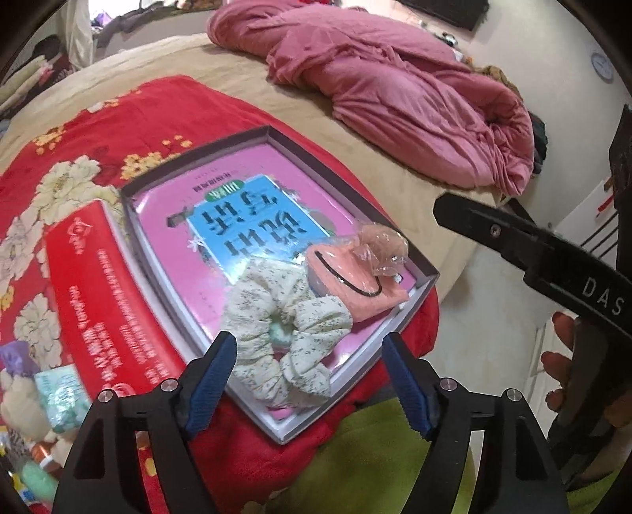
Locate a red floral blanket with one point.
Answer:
(118, 118)

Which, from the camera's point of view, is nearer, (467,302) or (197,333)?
(197,333)

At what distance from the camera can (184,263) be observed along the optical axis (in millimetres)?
217

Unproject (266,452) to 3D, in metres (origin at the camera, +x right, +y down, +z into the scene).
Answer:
(-0.037, 0.145, 0.153)

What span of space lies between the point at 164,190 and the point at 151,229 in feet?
0.185

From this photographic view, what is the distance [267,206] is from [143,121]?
1.108 ft

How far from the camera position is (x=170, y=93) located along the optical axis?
367mm

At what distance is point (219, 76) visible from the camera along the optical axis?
473 millimetres

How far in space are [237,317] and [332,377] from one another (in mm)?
95

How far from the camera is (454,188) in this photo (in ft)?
1.376

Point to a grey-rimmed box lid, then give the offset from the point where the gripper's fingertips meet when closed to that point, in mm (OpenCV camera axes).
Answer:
(430, 276), offset (132, -28, 119)

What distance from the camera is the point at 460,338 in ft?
2.737

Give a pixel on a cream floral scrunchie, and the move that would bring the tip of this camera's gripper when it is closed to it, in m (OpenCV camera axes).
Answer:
(276,328), offset (-0.027, 0.010, 0.052)

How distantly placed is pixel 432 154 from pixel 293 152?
25.1 cm

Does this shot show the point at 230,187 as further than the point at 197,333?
Yes

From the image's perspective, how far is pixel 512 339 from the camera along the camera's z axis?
3.026 feet

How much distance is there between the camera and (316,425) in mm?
177

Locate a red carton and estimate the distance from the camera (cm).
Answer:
(103, 292), 11.1 cm

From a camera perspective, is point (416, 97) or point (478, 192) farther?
point (478, 192)

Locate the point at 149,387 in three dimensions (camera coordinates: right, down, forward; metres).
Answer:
(-0.086, 0.062, 0.097)

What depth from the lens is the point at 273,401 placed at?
162 millimetres
